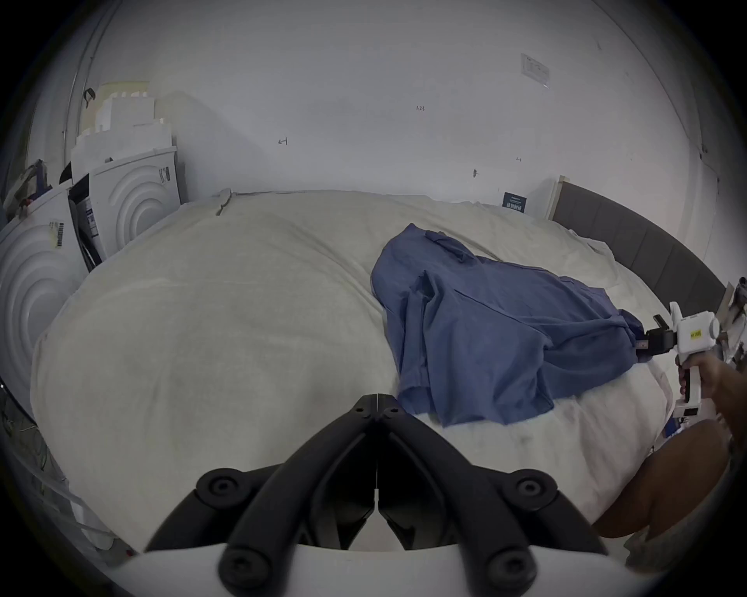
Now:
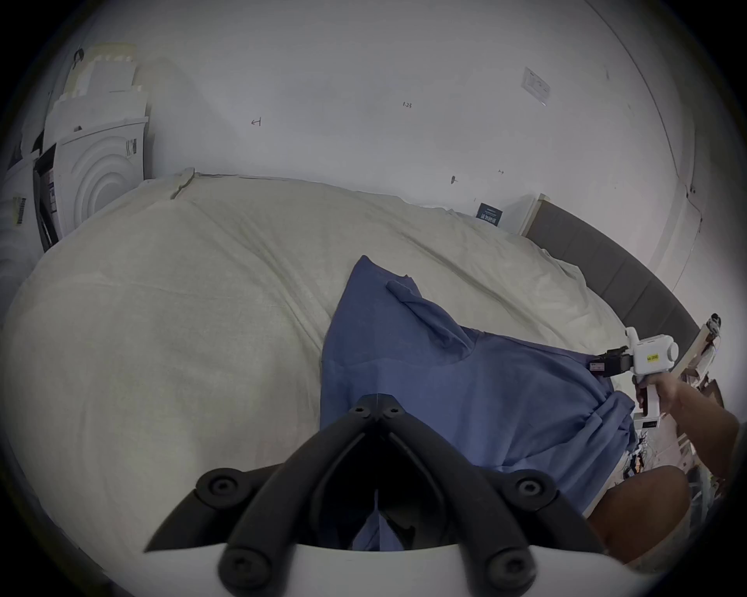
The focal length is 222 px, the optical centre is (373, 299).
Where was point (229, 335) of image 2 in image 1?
[303, 310]
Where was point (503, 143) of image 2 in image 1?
[516, 131]
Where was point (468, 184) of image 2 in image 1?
[489, 175]
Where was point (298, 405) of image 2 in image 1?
[370, 356]
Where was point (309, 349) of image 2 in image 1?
[373, 315]
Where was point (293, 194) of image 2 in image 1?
[330, 202]
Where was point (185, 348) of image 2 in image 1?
[264, 323]
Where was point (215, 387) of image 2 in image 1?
[296, 349]
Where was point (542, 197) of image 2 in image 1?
[562, 179]
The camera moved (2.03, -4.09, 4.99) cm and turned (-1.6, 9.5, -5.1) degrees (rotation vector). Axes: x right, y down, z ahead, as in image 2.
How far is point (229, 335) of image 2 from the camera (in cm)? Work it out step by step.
Same point in image 1: (303, 310)
Lens distortion: too large to triangulate
Depth by eye ≈ 19.7 cm
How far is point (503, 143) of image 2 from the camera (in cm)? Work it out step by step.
Same point in image 1: (516, 131)
Lens distortion: too large to triangulate
Depth by eye ≈ 85.9 cm
